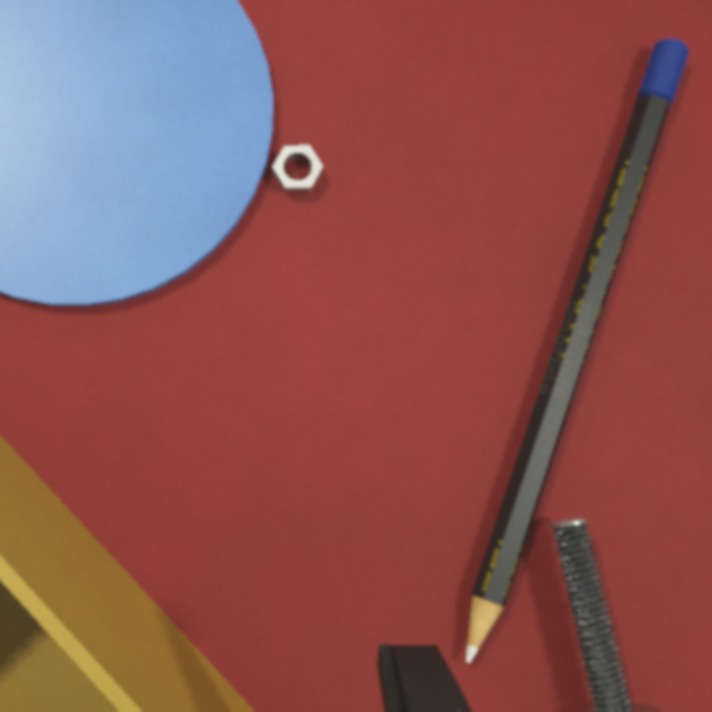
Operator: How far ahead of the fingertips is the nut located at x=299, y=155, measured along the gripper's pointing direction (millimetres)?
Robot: 110mm.
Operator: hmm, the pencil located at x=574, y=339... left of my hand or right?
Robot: Right.
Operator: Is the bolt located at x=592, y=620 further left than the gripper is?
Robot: No.
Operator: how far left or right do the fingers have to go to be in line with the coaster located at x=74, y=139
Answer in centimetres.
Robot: Left: 2.9cm.
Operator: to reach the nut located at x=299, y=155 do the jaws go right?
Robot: Yes.
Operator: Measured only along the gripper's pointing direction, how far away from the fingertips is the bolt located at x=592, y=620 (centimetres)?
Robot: 4.4cm.
